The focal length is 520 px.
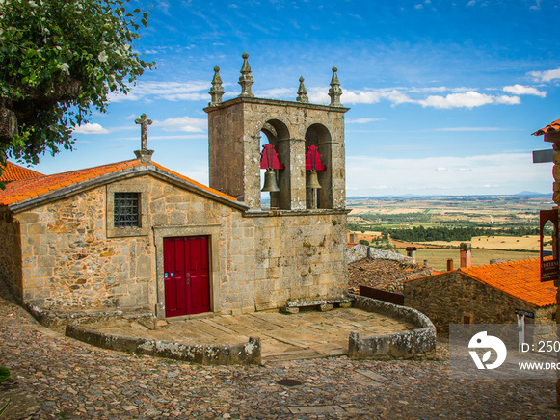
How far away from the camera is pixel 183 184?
512 inches

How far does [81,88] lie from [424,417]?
7.00 m

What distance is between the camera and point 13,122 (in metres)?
6.68

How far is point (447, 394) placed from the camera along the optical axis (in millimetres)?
8832

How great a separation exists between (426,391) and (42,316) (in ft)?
25.3

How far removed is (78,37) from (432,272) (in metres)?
25.0

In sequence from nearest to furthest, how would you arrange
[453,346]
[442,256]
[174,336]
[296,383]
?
[296,383]
[174,336]
[453,346]
[442,256]

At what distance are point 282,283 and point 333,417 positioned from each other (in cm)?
713

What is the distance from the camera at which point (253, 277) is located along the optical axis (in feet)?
46.0

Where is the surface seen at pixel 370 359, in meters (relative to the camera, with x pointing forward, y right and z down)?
(10.50, 1.85, 3.06)

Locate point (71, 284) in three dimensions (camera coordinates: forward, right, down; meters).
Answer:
(11.78, -4.67, 1.68)

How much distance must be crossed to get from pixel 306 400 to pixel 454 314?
535 inches

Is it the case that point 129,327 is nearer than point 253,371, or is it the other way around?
point 253,371

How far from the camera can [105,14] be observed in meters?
7.46

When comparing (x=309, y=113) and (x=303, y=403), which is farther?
(x=309, y=113)

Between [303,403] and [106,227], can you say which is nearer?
[303,403]

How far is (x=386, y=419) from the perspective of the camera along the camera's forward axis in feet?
24.2

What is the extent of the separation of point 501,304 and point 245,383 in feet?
41.6

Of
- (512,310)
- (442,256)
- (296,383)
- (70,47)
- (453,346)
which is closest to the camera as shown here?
(70,47)

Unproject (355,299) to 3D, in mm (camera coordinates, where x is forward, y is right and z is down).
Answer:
(15388, 2247, 2661)

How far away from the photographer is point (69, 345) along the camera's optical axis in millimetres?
9489

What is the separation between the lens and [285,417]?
720 cm

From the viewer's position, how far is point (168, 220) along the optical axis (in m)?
13.0
